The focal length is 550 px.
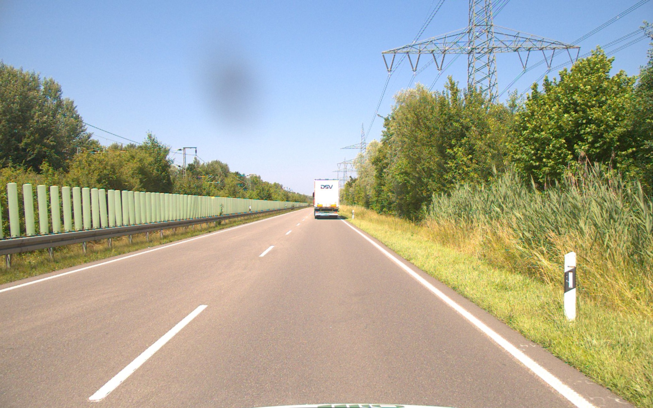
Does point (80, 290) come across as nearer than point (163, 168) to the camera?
Yes

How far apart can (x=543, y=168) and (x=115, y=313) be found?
1415 cm

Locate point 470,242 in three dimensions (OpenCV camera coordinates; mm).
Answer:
(4325, 1236, 17090)

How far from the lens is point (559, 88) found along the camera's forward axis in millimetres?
18016

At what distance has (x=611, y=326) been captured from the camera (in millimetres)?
6381

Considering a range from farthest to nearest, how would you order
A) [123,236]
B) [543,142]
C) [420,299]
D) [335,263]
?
[123,236], [543,142], [335,263], [420,299]

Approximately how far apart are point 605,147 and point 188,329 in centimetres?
1427

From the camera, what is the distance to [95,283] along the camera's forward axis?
10806mm

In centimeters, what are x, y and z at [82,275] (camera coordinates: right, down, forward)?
(-536, 154, 1180)

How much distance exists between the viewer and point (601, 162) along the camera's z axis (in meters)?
16.3

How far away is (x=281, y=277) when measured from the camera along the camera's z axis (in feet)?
37.2

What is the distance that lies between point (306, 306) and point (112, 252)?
10.5 m

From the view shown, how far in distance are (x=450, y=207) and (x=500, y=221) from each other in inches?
292

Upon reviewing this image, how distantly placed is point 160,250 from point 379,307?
12.4 meters

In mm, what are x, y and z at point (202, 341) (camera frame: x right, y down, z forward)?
(-1446, 1499, 6151)

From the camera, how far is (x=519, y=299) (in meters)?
7.57

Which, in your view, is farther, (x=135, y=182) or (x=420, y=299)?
(x=135, y=182)

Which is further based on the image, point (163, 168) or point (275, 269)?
point (163, 168)

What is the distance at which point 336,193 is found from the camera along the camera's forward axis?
181 feet

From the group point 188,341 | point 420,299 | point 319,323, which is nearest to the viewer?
point 188,341

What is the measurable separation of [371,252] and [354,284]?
270 inches

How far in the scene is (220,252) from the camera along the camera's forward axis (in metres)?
17.4

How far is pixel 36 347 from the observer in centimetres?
589
